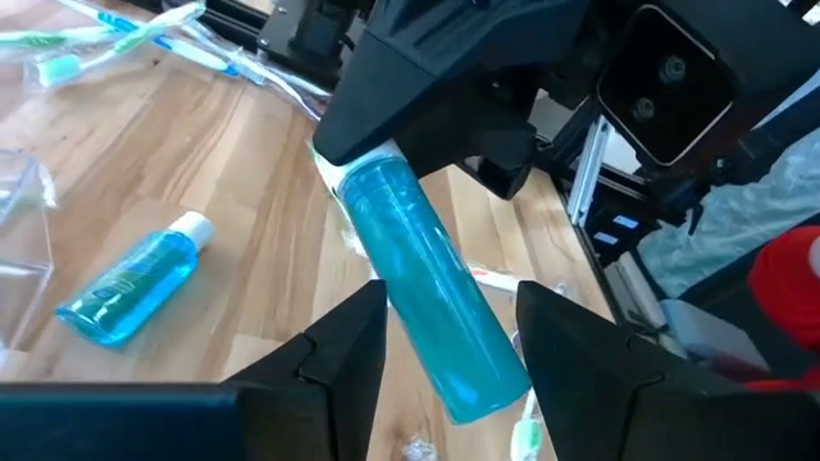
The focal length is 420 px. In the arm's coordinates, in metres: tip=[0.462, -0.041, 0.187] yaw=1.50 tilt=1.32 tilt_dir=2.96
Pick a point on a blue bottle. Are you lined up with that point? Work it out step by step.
Blue bottle: at (428, 301)
Where the gripper would land, going straight down: (449, 309)
Error right in the image ≈ -0.006 m
Error up in the image ≈ 0.002 m
Image right, in the arm's axes = (cos(yaw), sin(yaw)) = (cos(1.50), sin(1.50)) = (0.071, 0.997)
Image up, in the arm's axes = (-sin(yaw), cos(yaw)) = (-0.997, 0.071)
Move = error right × image right + error up × image up = -0.006 × (0.071, 0.997) + 0.002 × (-0.997, 0.071) = (-0.002, -0.006) m
Target = tip + move = (0.462, -0.041) + (-0.002, -0.006) = (0.460, -0.047) m
Distance to move = √((-0.002)² + (-0.006)²) = 0.006 m
Lined up (within 0.02 m)? 0.006 < 0.02, so yes
